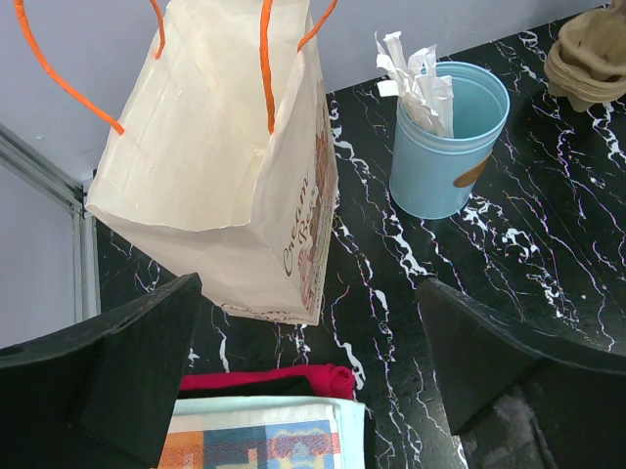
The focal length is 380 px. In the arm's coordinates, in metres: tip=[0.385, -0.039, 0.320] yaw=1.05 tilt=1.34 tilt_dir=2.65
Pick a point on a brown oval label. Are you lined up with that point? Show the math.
Brown oval label: at (468, 178)
Going straight down, the gripper lands at: (344, 377)
Offset right in the picture ≈ 0.142 m
Offset up in the picture ≈ 0.198 m
Picture right, in the arm's axes = (cos(yaw), sin(yaw)) = (cos(1.05), sin(1.05)) = (0.498, 0.867)
Picture up, in the arm's axes = (-sin(yaw), cos(yaw)) = (-0.867, 0.498)
Move = offset right × picture right + offset up × picture up = 0.142 × (0.498, 0.867) + 0.198 × (-0.867, 0.498) = (-0.101, 0.222) m
Goal = tip + move = (0.385, -0.039) + (-0.101, 0.222) = (0.284, 0.183) m
Length of the move = √((-0.101)² + 0.222²) = 0.244 m
Lined up (within 0.02 m)? 0.244 ≥ 0.02, so no
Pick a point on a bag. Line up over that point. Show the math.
Bag: at (218, 188)
Going straight down, the gripper lands at: (344, 377)
Offset right in the picture ≈ -0.130 m
Offset up in the picture ≈ 0.191 m
Picture right, in the arm's axes = (cos(yaw), sin(yaw)) = (cos(1.05), sin(1.05)) = (0.498, 0.867)
Picture up, in the arm's axes = (-sin(yaw), cos(yaw)) = (-0.867, 0.498)
Move = offset right × picture right + offset up × picture up = -0.130 × (0.498, 0.867) + 0.191 × (-0.867, 0.498) = (-0.230, -0.018) m
Goal = tip + move = (0.385, -0.039) + (-0.230, -0.018) = (0.155, -0.057) m
Length of the move = √((-0.230)² + (-0.018)²) = 0.231 m
Lined up before the move (within 0.02 m)? 0.231 ≥ 0.02, so no
